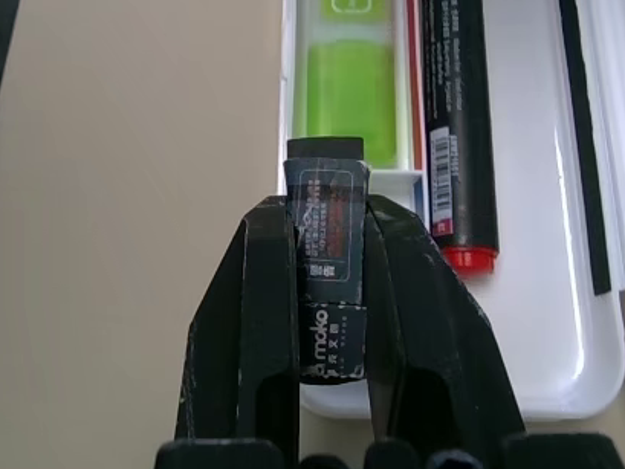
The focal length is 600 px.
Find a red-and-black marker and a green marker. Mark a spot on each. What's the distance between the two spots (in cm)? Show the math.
Red-and-black marker: pixel (456, 64), depth ~ 16.7 cm
Green marker: pixel (346, 80), depth ~ 16.8 cm
Gap across the image ~ 3.1 cm
Depth gap = 16.8 - 16.7 = 0.1 cm
Total distance = sqrt(gap across the image**2 + depth gap**2) = sqrt(3.1**2 + 0.1**2) = 3.1 cm
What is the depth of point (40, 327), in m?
0.163
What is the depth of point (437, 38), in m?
0.171
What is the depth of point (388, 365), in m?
0.083
